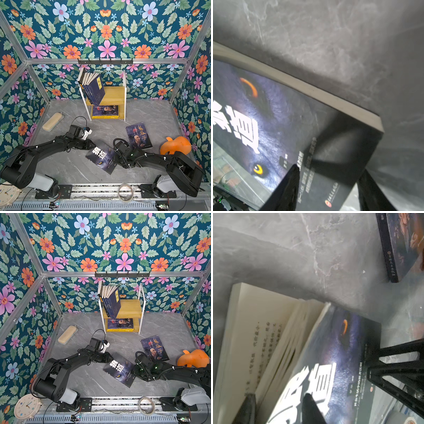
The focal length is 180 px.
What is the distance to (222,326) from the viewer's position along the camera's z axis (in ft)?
0.352

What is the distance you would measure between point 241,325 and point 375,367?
0.572 ft

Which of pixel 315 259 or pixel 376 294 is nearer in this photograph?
pixel 315 259

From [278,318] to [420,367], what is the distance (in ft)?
0.507

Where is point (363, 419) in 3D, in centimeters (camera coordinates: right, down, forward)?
(5.1, 11.6, 24.6)

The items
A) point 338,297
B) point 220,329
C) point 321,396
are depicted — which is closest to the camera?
point 220,329

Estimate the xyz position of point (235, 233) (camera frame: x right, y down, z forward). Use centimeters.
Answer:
(-5.7, -5.4, 10.7)

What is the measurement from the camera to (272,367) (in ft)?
0.403

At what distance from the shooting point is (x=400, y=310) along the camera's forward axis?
0.362m

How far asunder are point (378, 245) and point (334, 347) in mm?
178

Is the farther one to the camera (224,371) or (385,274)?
(385,274)

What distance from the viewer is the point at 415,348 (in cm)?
24.5

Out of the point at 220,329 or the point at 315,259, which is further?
the point at 315,259

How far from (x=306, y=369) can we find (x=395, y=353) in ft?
0.496

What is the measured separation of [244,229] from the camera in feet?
0.366

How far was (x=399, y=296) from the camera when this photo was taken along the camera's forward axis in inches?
13.93

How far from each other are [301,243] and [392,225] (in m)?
0.173

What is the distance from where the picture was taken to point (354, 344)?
8.06 inches

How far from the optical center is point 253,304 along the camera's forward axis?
0.119 m

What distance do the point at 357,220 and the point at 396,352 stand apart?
0.527 ft

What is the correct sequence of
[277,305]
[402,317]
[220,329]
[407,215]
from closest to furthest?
[220,329] → [277,305] → [407,215] → [402,317]

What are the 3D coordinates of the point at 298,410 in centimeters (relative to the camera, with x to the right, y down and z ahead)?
(-1.6, 6.2, 13.1)

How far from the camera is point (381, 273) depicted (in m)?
0.290
